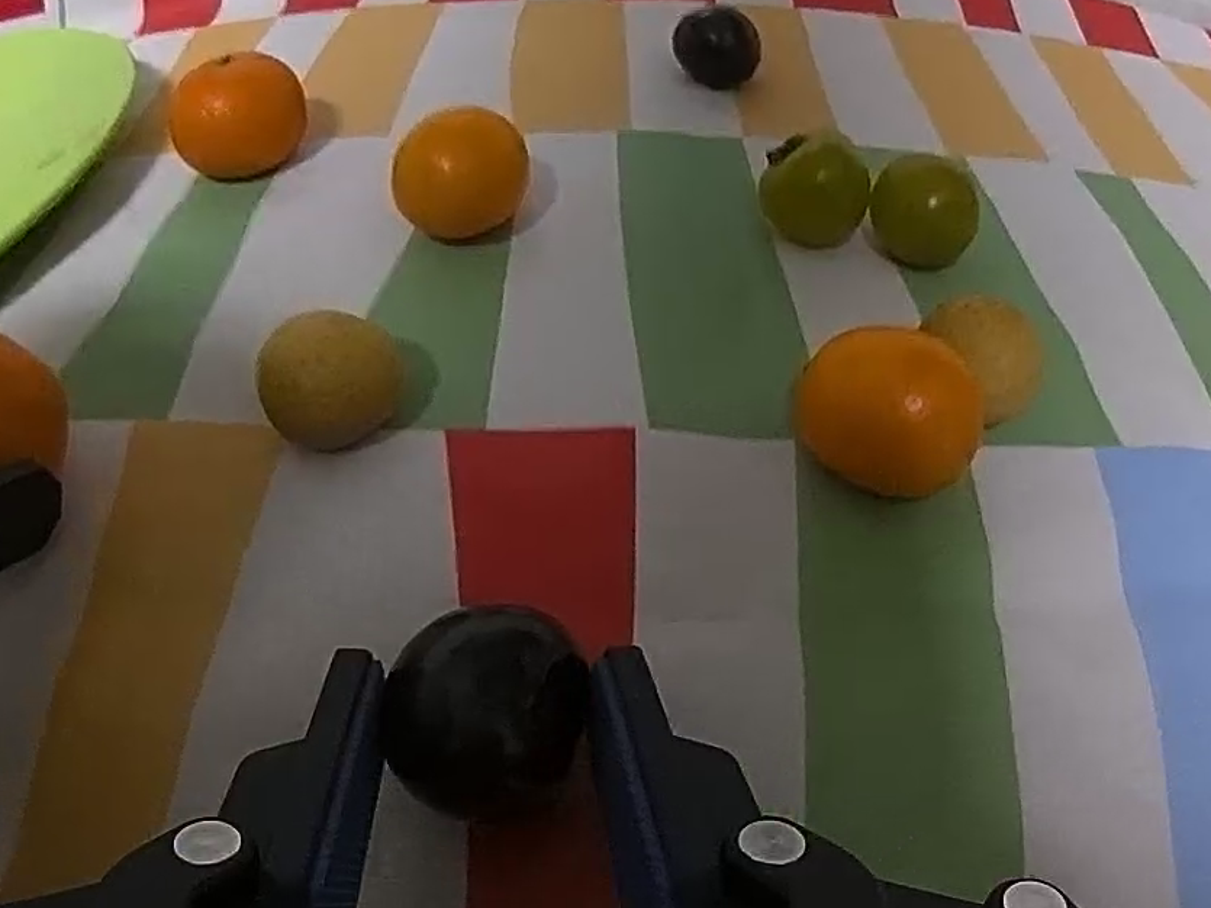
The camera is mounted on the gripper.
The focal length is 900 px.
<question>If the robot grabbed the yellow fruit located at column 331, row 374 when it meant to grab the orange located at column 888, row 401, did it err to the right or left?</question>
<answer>Left.</answer>
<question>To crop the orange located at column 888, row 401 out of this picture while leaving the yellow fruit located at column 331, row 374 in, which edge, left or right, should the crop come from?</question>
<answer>Right.</answer>
